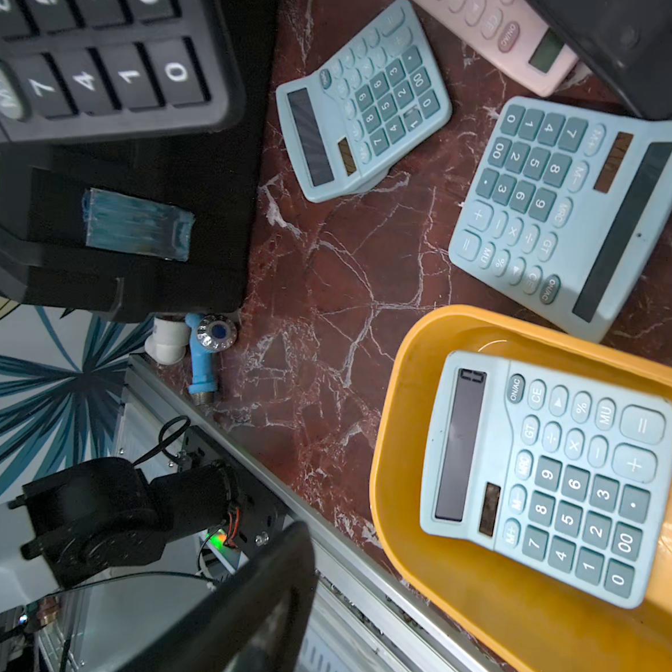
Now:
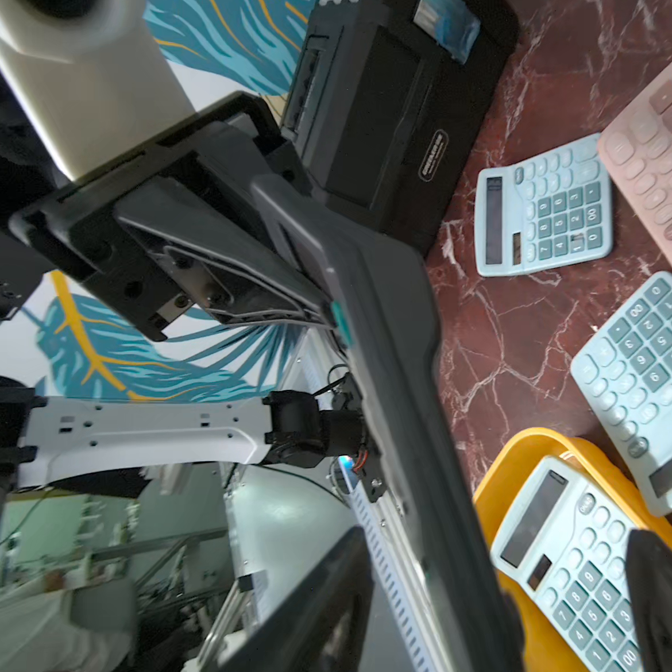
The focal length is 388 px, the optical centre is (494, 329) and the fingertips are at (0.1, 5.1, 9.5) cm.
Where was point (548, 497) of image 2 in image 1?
[468, 408]
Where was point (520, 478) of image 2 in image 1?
[426, 403]
